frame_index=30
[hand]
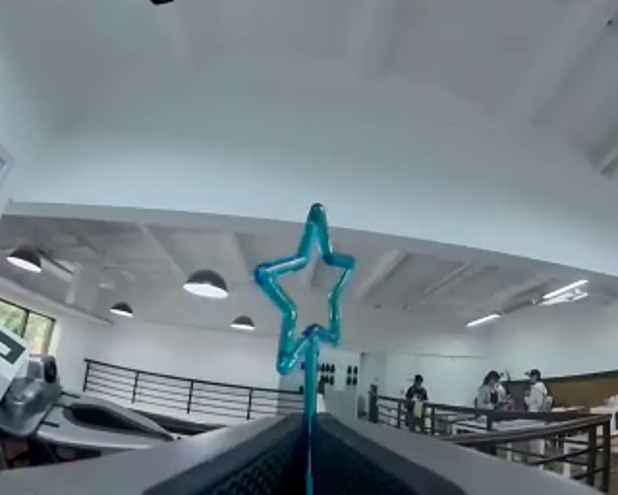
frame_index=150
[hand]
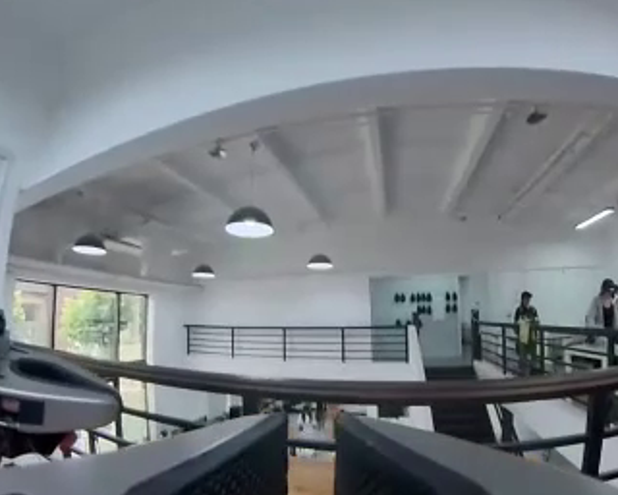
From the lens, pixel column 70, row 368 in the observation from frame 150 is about 0.20 m away.
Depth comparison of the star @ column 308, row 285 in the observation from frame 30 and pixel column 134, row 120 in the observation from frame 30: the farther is the star @ column 308, row 285 in the observation from frame 30.
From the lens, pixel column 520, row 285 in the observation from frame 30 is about 5.13 m away.
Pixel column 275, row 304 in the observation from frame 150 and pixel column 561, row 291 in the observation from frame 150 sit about 6.68 m from each other.
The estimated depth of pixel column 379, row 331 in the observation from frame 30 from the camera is 7.19 m.
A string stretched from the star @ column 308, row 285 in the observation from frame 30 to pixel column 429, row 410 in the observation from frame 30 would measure 3.86 m.
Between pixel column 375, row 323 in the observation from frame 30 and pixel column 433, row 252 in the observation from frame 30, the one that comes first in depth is pixel column 433, row 252 in the observation from frame 30.
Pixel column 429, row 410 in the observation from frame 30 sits 4.46 m from the camera.
